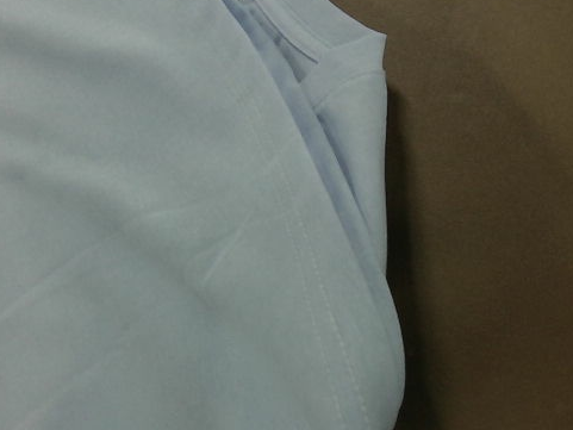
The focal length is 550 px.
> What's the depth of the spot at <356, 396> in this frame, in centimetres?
I'd estimate 16 centimetres.
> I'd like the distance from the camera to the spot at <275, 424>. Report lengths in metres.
Roughly 0.19 metres from the viewpoint.
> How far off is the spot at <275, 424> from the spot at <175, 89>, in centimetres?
My estimate is 16 centimetres.
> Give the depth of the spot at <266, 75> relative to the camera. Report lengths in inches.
Maybe 9 inches.
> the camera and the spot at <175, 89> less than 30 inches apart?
yes
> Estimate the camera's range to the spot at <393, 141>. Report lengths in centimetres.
Somewhere near 24 centimetres.
